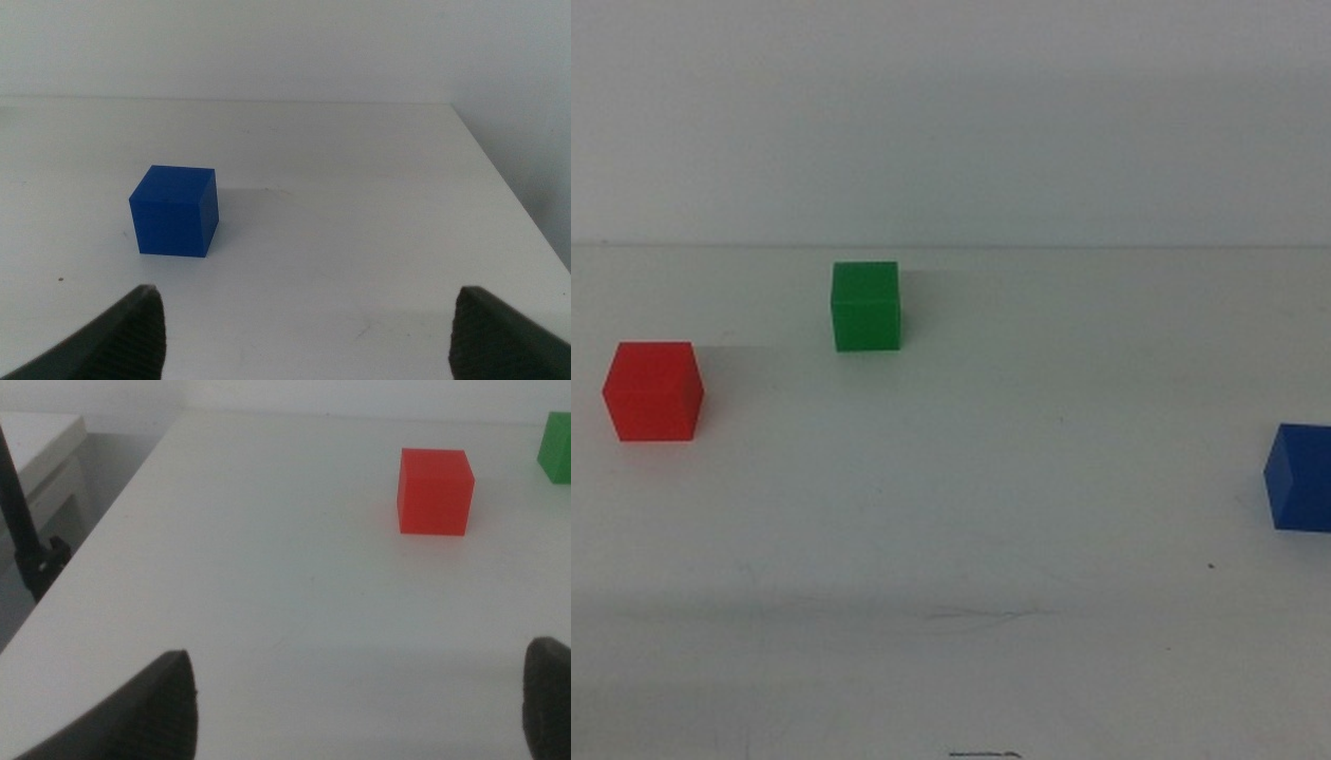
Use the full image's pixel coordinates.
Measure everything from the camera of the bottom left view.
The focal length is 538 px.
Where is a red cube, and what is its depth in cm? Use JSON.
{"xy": [435, 492], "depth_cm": 40.4}
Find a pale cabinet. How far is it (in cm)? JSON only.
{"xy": [30, 452], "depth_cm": 54.0}
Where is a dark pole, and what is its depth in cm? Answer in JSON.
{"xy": [1, 480], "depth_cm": 43.6}
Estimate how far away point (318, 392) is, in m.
0.618
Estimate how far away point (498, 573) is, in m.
0.389
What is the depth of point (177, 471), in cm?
51.2
